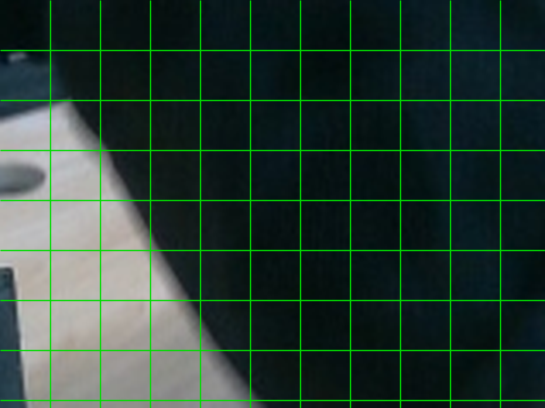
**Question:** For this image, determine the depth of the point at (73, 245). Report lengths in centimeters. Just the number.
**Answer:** 43.4

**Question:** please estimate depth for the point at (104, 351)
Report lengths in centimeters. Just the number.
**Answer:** 35.4

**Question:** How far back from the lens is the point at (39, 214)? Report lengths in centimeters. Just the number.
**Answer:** 46.3

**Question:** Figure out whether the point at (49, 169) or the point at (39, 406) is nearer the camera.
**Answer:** point at (39, 406)

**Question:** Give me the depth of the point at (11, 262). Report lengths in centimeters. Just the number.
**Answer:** 41.5

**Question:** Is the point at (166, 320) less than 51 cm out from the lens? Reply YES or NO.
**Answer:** YES

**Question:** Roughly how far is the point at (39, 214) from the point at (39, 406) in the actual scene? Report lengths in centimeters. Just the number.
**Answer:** 17.2

